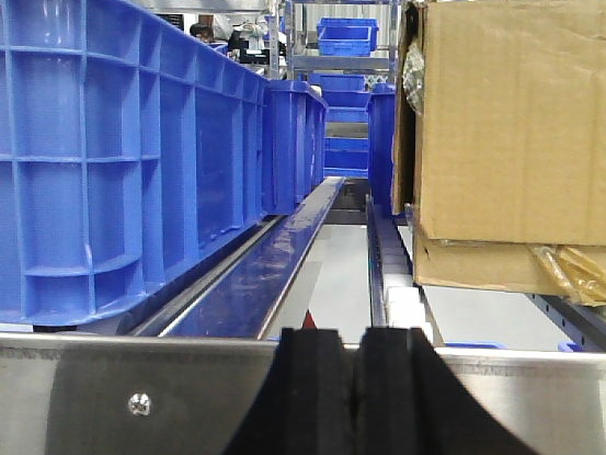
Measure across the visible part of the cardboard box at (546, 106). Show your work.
Real size ≈ 19.3 cm
Opposite edges: (546, 0), (546, 294)
Size in the image = 294 - 0 = 294 px
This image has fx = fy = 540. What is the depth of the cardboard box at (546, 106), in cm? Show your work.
Distance from the camera = focal length × real size / size in the image = 540 × 19.3 / 294 = 35.4 cm
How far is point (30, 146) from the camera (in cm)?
25.7
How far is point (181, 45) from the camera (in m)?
0.351
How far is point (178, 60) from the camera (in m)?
0.350
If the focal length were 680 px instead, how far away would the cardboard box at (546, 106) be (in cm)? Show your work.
Distance from the camera = focal length × real size / size in the image = 680 × 19.3 / 294 = 44.6 cm
